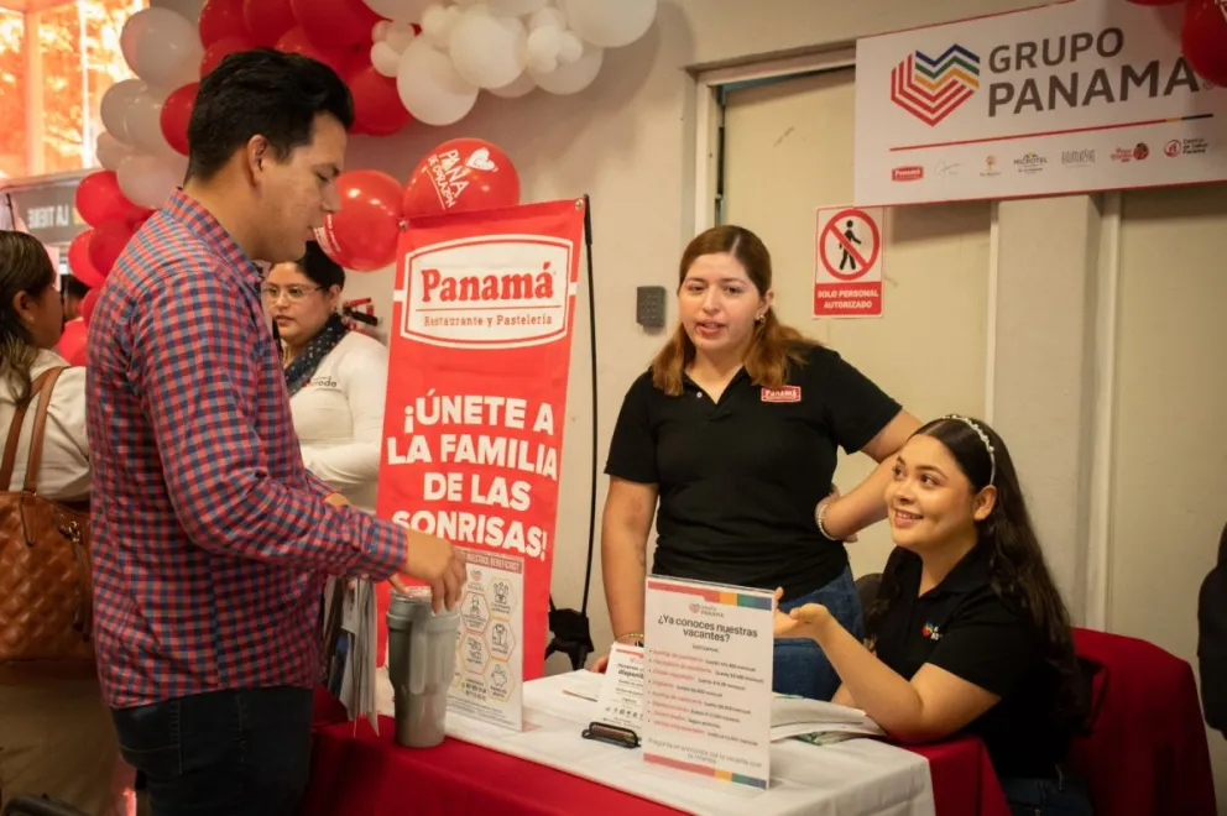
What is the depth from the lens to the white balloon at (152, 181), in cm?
409.0
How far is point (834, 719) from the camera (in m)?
1.56
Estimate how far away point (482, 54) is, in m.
3.15
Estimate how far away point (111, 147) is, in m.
4.46
